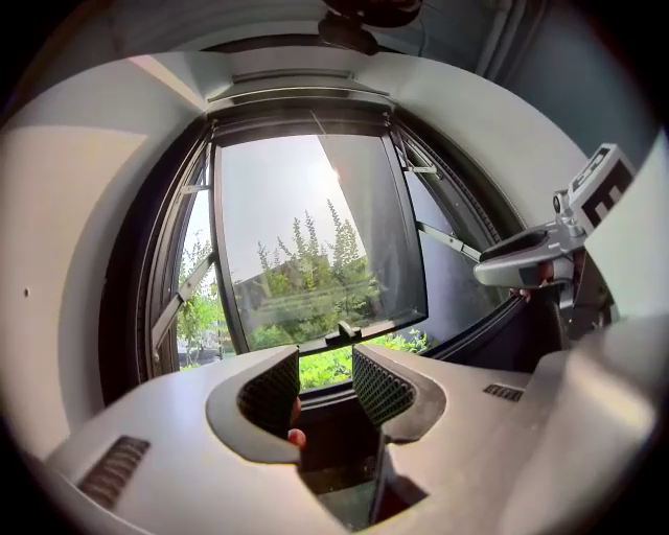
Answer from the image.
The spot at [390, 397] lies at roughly 6 centimeters from the camera.
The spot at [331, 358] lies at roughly 62 centimeters from the camera.
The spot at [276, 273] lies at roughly 48 centimeters from the camera.
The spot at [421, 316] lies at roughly 53 centimeters from the camera.
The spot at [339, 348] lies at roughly 47 centimeters from the camera.
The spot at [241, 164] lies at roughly 44 centimeters from the camera.
